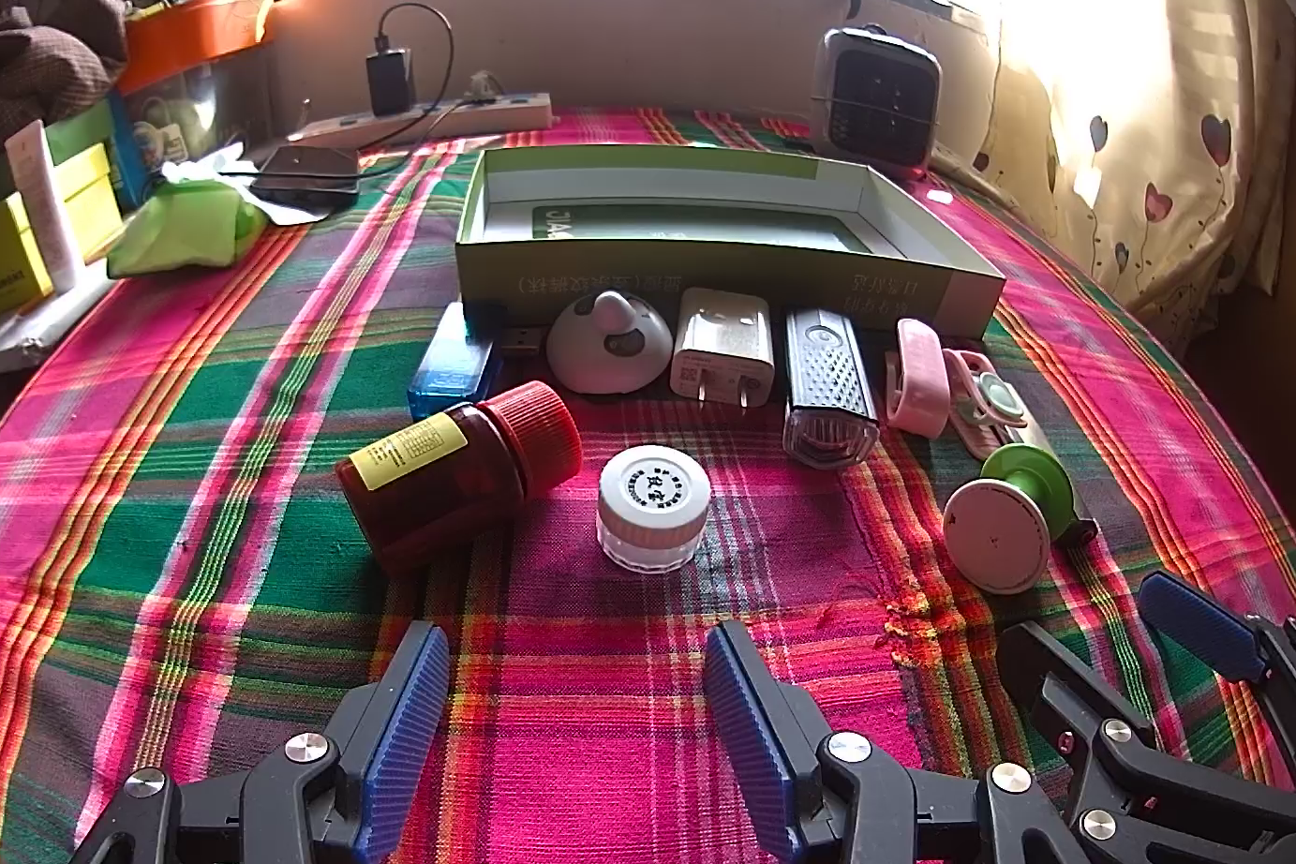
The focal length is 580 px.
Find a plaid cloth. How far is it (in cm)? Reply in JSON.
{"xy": [146, 575], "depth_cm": 13.7}
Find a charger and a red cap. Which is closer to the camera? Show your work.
Charger: pixel (724, 347), depth ≈ 17.2 cm
Red cap: pixel (537, 423), depth ≈ 13.5 cm
Comparison: 13.5 < 17.2
Answer: red cap
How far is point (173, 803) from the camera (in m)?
0.058
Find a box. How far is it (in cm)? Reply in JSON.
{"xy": [647, 219], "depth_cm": 28.3}
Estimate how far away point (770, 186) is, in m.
0.301
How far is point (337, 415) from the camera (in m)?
0.182
